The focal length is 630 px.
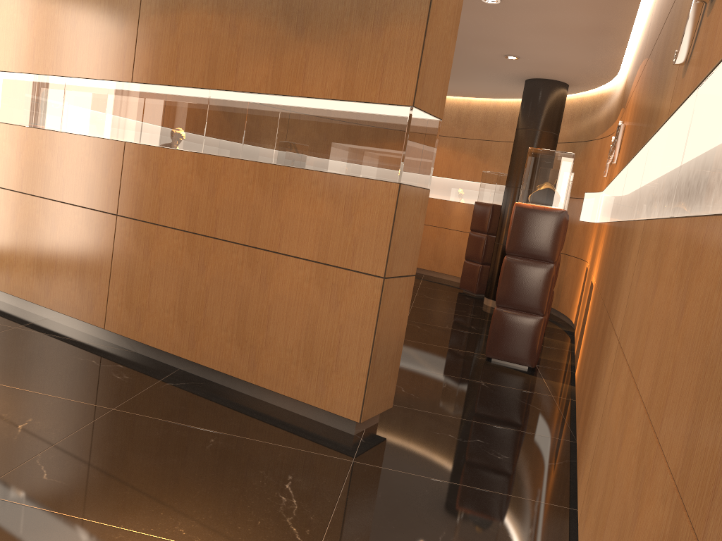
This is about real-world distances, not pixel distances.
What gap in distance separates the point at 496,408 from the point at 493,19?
4.07 m

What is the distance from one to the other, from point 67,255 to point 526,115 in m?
6.53

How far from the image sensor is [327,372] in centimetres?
358

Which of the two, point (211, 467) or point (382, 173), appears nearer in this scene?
point (211, 467)

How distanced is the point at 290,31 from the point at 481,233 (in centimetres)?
687

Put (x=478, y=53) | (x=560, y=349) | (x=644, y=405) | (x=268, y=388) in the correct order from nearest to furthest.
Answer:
1. (x=644, y=405)
2. (x=268, y=388)
3. (x=560, y=349)
4. (x=478, y=53)

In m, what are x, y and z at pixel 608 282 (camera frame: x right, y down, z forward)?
(1.50, 0.07, 3.79)

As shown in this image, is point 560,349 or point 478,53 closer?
point 560,349

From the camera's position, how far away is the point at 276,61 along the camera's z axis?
145 inches

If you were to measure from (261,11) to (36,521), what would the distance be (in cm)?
291

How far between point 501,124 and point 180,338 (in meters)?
8.23

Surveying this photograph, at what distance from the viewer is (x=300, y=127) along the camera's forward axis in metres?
3.62

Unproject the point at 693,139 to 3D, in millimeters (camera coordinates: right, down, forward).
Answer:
(955, -376, 1796)

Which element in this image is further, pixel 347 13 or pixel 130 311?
pixel 130 311

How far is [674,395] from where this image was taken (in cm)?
133

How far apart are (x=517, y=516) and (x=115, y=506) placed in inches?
69.9

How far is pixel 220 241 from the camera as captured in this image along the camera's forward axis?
3.94 meters

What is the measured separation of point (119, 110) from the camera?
4.36 metres

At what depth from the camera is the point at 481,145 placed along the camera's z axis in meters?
11.1

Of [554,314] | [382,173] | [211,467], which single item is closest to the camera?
[211,467]

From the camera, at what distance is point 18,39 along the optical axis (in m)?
4.88

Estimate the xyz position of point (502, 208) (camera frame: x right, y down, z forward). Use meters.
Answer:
(2.08, -0.92, 9.19)

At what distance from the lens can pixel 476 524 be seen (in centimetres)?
279
